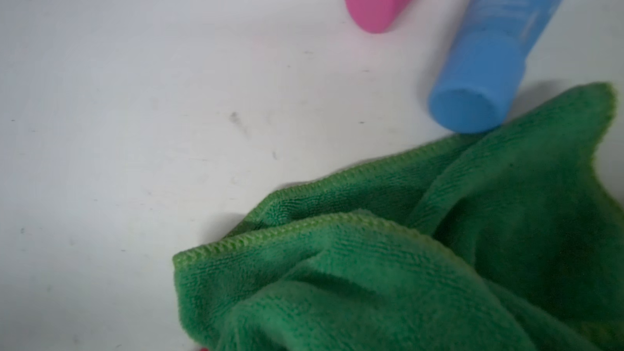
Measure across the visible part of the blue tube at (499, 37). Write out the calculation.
Actual size ~ 2.7 cm
Endpoints: (464, 20), (529, 52)
Apparent size = sqrt((529 - 464)**2 + (52 - 20)**2) = 72 px
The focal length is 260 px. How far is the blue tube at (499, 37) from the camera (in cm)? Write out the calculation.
Depth = focal length * actual size / apparent size = 260 * 2.7 / 72 = 9.8 cm
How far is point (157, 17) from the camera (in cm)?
17.1
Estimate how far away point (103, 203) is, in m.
0.14
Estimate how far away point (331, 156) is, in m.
0.12
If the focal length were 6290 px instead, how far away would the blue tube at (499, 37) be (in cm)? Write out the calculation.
Depth = focal length * actual size / apparent size = 6290 * 2.7 / 72 = 235.9 cm
